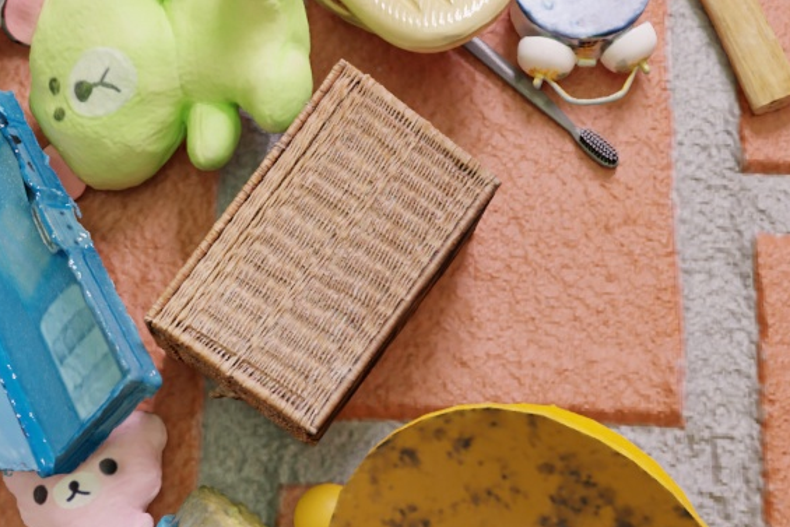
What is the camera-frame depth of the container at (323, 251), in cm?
73.7
